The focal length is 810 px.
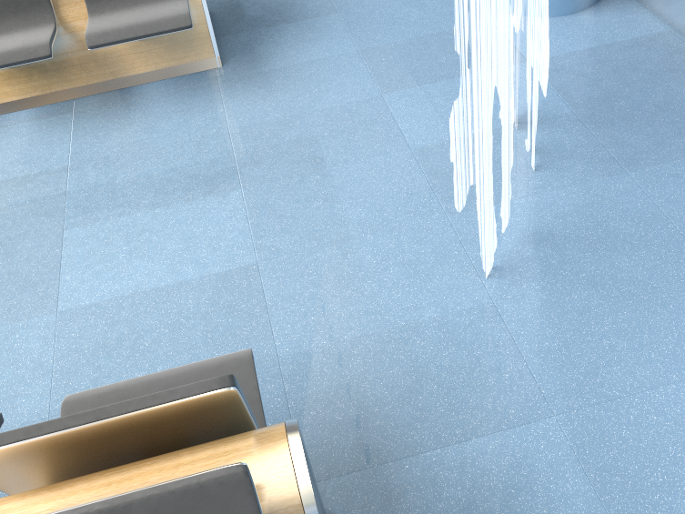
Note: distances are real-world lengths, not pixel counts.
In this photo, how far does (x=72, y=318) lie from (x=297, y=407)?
96cm

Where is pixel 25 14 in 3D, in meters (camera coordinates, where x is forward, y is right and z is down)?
(3.95, -1.55, -1.19)

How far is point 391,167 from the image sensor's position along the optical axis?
334 cm

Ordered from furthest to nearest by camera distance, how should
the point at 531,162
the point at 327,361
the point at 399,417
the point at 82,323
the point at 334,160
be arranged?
the point at 334,160 > the point at 531,162 > the point at 82,323 > the point at 327,361 > the point at 399,417

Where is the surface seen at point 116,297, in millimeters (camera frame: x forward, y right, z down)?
(2961, -820, 145)

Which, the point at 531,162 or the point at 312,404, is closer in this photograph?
the point at 312,404

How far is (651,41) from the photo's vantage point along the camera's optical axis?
152 inches

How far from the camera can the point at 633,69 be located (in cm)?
368

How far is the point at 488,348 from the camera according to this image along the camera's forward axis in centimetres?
254

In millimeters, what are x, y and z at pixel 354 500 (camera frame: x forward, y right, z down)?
(2208, 33, 662)

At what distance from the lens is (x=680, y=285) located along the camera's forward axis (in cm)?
264

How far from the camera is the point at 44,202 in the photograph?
11.4 ft

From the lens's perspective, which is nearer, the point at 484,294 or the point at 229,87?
the point at 484,294

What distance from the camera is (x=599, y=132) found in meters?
3.34

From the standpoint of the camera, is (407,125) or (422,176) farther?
(407,125)

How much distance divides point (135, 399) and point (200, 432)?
8.2 inches

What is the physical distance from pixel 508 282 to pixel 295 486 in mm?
1556

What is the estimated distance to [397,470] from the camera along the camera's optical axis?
7.41ft

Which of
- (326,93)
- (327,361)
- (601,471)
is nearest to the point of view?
(601,471)

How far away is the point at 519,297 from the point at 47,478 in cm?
164

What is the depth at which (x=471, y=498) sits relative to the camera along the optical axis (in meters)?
2.16

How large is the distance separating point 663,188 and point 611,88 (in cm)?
76

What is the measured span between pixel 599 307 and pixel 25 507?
186 centimetres
